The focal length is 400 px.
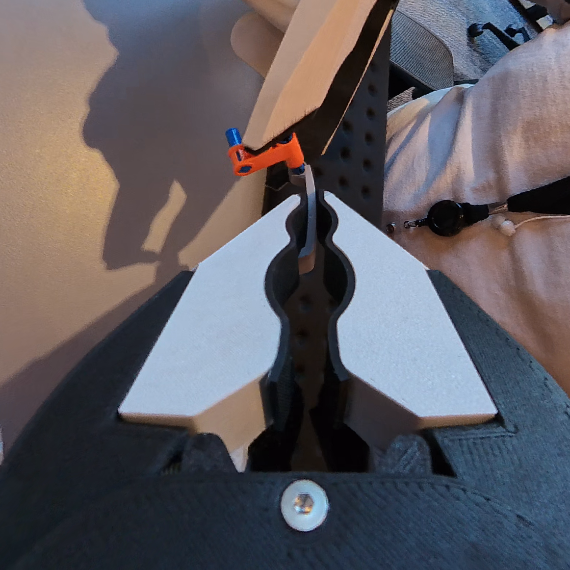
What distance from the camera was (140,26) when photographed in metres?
0.213

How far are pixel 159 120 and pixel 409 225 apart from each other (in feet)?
0.749

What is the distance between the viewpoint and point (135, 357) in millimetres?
80

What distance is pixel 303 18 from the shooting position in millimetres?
105

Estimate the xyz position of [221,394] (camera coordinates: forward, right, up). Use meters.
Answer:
(0.072, -0.010, -0.018)

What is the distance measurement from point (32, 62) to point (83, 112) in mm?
29

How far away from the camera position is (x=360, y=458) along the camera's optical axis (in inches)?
11.09

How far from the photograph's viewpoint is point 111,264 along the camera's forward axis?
0.690ft

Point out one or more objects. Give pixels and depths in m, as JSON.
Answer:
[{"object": "small orange connector", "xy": [263, 158], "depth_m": 0.129}, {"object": "thin grey curved beam", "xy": [312, 210], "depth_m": 0.130}]

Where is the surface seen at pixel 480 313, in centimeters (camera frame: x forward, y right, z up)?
(8.2, 4.2, -0.5)

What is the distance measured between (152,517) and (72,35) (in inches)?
9.03

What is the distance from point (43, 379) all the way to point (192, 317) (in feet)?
0.480

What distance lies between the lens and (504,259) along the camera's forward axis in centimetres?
31.3

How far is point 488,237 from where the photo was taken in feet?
1.042

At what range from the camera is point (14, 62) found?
183 millimetres
